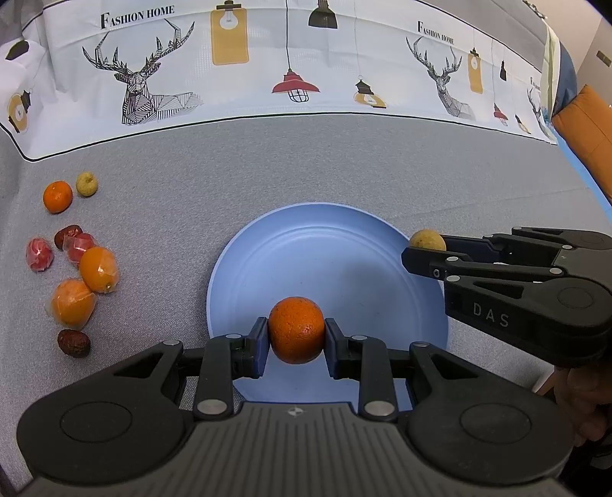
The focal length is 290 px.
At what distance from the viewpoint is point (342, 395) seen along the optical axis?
19.7 centimetres

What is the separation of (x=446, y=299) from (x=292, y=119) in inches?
13.46

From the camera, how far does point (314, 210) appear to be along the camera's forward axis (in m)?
0.26

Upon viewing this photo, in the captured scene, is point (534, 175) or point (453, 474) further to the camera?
point (534, 175)

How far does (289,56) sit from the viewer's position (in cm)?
40.0

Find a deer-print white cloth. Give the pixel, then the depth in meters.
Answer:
(306, 57), 0.409 meters

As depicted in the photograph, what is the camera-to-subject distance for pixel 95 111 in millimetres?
317

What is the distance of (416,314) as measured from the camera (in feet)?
0.79

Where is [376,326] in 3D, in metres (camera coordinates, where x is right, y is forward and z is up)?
(0.068, 0.233, -0.060)

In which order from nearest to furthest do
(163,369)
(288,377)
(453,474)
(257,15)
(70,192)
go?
(453,474) < (163,369) < (288,377) < (70,192) < (257,15)

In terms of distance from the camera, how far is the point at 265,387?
18.9 cm

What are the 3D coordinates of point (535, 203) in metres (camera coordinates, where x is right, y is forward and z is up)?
(0.467, 0.406, 0.104)

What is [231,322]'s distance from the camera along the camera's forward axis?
0.21 meters

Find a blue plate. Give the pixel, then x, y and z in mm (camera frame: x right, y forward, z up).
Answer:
(344, 260), at (43, 259, -4)

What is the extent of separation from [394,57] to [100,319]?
639 mm

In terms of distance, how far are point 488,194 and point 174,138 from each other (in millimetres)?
471

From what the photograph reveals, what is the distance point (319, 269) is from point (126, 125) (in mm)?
339

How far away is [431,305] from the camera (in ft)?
0.78

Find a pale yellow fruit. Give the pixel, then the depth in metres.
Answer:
(86, 184), 0.240 metres

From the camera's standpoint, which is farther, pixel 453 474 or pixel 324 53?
pixel 324 53
